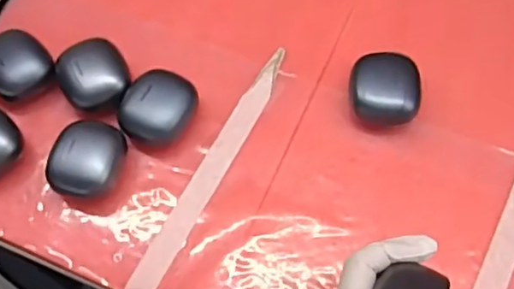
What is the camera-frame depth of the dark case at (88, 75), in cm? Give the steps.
Edge pixels: (55, 73), (130, 74)
Actual span across the line of sight ≈ 5.6 cm
Span in pixels = √((130 - 55)² + (74 - 73)²) = 75 px
Focal length ≈ 600 px
Depth = focal length × actual span / span in pixels = 600 × 5.6 / 75 = 44.8 cm
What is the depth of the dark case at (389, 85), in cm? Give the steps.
Edge pixels: (385, 51), (385, 127)
Actual span across the line of sight ≈ 5.6 cm
Span in pixels = 127 - 51 = 76 px
Depth = focal length × actual span / span in pixels = 600 × 5.6 / 76 = 44.2 cm
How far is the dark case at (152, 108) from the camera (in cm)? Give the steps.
Edge pixels: (176, 73), (139, 142)
Actual span across the line of sight ≈ 5.7 cm
Span in pixels = √((176 - 139)² + (142 - 73)²) = 78 px
Depth = focal length × actual span / span in pixels = 600 × 5.7 / 78 = 43.8 cm
